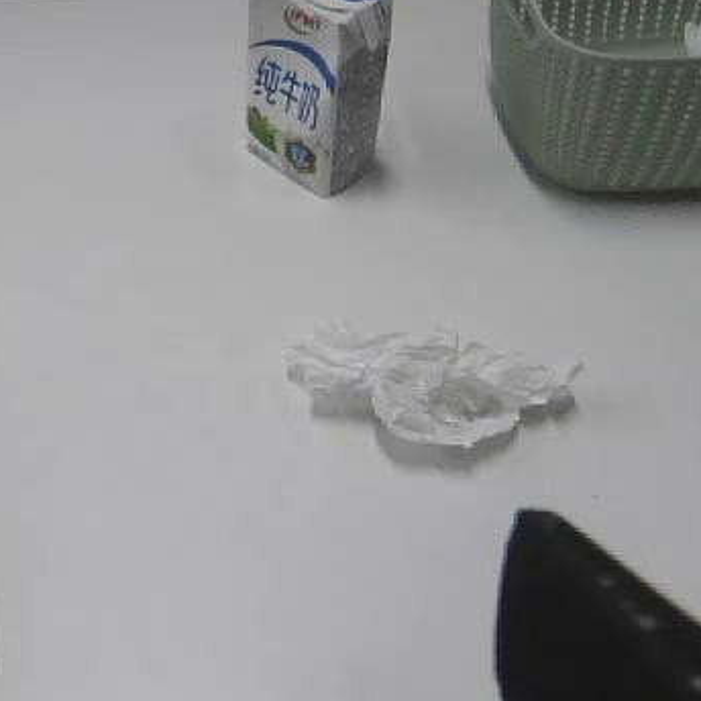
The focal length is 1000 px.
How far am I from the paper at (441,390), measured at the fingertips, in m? 0.318 m
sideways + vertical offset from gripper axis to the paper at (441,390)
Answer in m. right by 0.089 m, then down by 0.105 m
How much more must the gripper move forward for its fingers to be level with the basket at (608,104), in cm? 37.5 cm
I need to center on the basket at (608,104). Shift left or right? right
